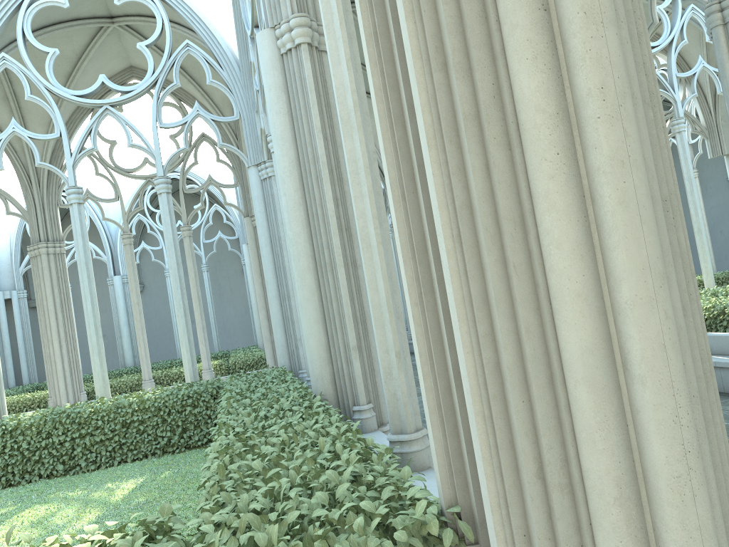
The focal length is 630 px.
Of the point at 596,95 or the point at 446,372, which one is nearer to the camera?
the point at 596,95

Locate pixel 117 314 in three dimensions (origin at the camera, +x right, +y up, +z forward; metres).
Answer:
(-8.50, -1.41, 21.68)

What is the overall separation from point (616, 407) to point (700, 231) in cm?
1153

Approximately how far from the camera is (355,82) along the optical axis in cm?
383

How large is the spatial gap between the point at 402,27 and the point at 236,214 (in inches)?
852

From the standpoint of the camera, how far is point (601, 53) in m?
1.41

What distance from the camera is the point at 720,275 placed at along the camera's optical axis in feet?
56.6

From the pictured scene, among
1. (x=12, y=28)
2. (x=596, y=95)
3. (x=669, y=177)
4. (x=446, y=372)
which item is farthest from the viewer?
(x=12, y=28)

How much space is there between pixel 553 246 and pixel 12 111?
46.5ft

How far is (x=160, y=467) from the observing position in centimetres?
768

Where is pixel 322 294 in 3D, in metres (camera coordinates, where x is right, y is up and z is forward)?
(-0.35, -0.18, 5.26)

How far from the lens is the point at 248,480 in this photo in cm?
281

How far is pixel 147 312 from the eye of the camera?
25.9 m

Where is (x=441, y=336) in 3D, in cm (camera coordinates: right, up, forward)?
(24, -20, 198)

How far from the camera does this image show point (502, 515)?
1.56 m

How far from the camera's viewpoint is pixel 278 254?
9.77m

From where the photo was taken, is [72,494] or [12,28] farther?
[12,28]

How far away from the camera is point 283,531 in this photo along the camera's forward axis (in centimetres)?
214

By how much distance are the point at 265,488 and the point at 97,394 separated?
25.2ft

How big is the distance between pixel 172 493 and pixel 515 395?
5.53 meters

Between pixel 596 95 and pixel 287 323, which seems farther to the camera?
pixel 287 323

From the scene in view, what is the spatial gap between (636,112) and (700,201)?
19769 mm

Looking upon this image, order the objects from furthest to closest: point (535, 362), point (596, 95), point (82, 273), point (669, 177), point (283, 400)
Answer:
point (82, 273)
point (283, 400)
point (669, 177)
point (535, 362)
point (596, 95)
